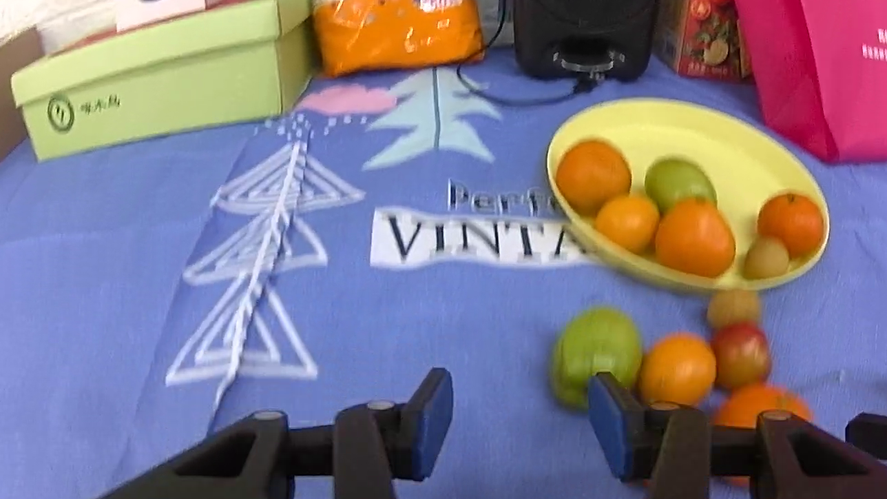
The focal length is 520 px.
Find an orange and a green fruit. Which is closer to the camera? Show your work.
Orange: pixel (693, 240), depth ≈ 24.0 cm
Green fruit: pixel (601, 339), depth ≈ 19.5 cm
Comparison: 19.5 < 24.0
Closer: green fruit
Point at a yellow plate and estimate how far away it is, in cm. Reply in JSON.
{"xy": [746, 165], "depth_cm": 35.0}
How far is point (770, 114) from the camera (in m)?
0.381
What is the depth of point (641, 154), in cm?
34.5
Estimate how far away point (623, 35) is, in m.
0.406
